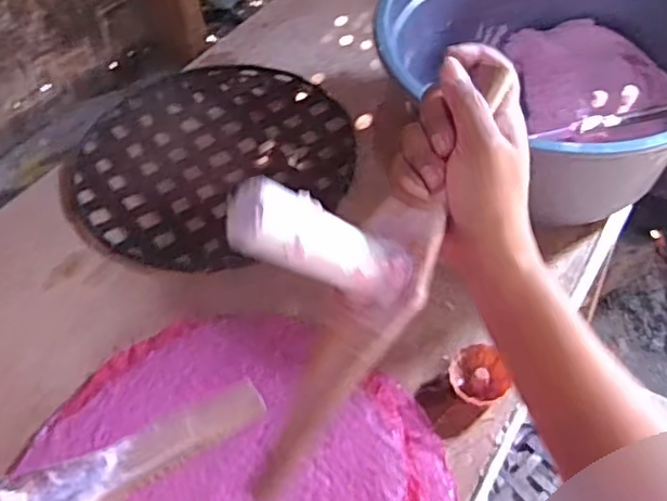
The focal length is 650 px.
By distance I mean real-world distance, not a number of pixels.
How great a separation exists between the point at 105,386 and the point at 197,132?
37.2cm

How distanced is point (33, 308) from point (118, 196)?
0.547 ft

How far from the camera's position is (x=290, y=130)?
89.3 centimetres

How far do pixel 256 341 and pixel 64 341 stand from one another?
0.207 metres

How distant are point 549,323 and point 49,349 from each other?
54.7 centimetres

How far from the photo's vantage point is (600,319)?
1776 millimetres

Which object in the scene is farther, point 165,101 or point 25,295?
point 165,101

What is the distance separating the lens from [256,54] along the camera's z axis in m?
1.000

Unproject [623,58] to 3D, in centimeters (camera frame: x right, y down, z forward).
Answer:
(38.4, -25.5, 80.8)

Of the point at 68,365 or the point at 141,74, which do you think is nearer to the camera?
the point at 68,365

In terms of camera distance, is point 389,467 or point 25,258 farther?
point 25,258

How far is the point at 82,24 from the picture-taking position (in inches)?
40.12

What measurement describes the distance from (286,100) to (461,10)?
0.280 meters

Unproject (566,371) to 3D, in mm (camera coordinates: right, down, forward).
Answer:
(141, 71, 385)

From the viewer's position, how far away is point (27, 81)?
3.285 ft

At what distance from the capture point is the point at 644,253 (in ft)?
5.756

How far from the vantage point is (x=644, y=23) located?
0.829m

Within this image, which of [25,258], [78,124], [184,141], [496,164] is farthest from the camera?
[78,124]

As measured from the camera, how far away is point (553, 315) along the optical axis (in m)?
0.379

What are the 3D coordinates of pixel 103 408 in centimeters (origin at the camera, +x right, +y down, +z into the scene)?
(-21.5, 14.7, 66.0)

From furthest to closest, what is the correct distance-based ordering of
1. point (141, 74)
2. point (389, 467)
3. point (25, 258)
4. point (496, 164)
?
point (141, 74), point (25, 258), point (389, 467), point (496, 164)

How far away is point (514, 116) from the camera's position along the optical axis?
0.384 m

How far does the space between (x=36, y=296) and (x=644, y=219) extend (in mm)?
1552
